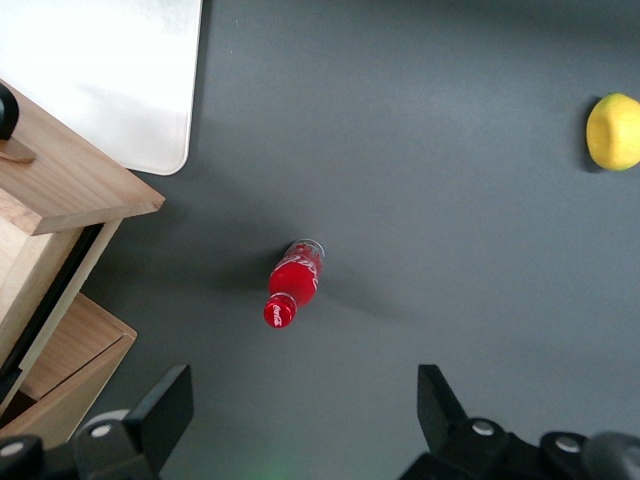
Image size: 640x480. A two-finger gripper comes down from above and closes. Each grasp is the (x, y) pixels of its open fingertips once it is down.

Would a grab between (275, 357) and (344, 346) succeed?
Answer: No

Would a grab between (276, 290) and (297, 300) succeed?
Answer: No

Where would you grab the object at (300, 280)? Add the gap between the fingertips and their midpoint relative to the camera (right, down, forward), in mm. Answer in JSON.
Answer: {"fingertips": [[263, 285], [310, 305]], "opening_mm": 50, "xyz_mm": [-37, 54, 377]}

